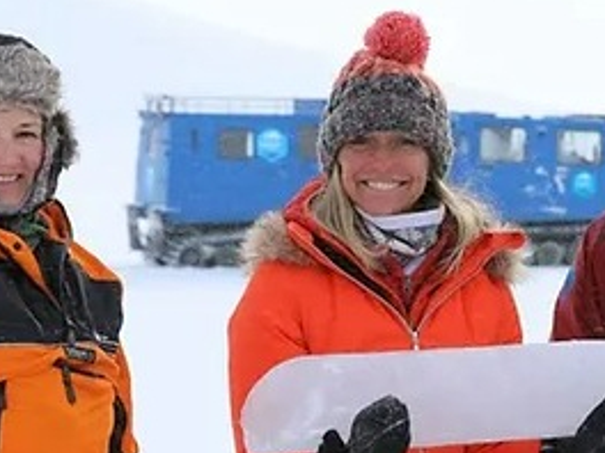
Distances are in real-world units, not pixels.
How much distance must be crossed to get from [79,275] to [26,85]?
1.06 ft

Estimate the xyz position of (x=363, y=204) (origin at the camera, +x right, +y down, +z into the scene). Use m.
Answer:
(0.10, -0.04, 2.74)

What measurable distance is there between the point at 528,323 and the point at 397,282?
10.9 meters

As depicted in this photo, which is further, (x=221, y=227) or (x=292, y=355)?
(x=221, y=227)

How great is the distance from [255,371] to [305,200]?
327mm

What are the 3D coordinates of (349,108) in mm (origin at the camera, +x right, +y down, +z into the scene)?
(79, -198, 2771)

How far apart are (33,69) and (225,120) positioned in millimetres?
18447

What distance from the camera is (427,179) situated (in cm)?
279

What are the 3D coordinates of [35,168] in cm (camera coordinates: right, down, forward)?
(-43, -9, 270)

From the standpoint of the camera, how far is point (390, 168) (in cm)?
273

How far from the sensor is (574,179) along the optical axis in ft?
70.8

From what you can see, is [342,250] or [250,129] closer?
[342,250]

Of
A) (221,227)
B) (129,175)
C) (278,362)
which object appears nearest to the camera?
(278,362)

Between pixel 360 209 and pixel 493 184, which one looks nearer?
pixel 360 209

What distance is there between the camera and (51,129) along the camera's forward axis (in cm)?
275

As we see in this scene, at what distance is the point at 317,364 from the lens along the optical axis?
2284mm

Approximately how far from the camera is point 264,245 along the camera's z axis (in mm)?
2687

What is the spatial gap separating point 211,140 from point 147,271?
211 cm

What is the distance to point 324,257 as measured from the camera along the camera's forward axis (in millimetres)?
2634

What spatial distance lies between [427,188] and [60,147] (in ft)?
2.03

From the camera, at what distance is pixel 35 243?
271 centimetres

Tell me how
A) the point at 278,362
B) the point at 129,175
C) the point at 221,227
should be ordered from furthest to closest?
the point at 129,175, the point at 221,227, the point at 278,362

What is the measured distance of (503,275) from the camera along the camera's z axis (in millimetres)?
2763
